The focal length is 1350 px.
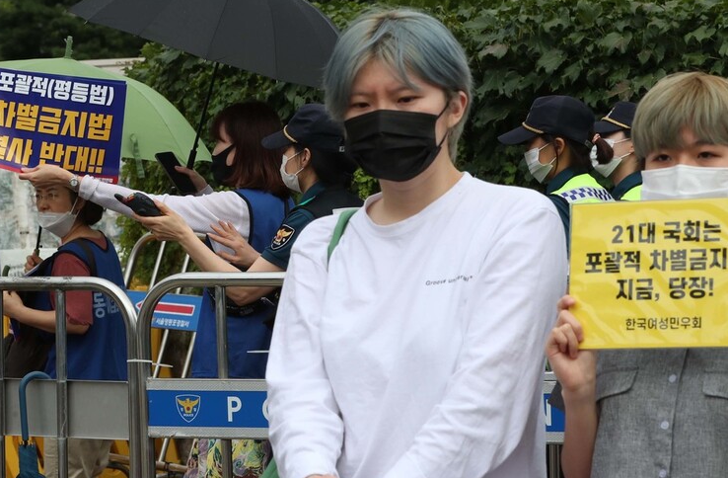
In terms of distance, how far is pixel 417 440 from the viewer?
265 cm

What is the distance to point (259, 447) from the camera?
16.7ft

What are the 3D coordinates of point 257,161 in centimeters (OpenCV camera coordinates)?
(-45, -33, 575)

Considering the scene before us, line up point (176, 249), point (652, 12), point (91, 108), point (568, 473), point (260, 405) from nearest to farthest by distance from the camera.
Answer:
1. point (568, 473)
2. point (260, 405)
3. point (91, 108)
4. point (652, 12)
5. point (176, 249)

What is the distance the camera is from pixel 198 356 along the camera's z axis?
536 centimetres

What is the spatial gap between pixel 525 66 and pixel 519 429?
4.78 metres

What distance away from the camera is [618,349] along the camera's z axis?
2.61 meters

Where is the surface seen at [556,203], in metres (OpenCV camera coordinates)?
(0.68, -0.12, 4.74)

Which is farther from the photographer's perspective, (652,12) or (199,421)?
(652,12)

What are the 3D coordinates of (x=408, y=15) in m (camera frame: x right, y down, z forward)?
(0.10, -0.48, 2.94)

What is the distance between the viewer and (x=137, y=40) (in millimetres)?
33355

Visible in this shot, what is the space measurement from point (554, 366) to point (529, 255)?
11.1 inches

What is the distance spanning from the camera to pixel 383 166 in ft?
9.43

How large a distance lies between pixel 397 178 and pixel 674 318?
69 centimetres

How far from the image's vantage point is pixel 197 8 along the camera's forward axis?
6014 millimetres

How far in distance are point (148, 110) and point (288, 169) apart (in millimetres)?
2046

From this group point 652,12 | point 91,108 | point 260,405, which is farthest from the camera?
point 652,12

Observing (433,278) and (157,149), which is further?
(157,149)

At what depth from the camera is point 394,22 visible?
9.52 feet

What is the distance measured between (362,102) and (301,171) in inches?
92.1

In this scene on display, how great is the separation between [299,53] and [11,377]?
186 centimetres

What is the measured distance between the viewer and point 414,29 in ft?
9.44

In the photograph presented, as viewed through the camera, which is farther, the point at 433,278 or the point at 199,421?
the point at 199,421
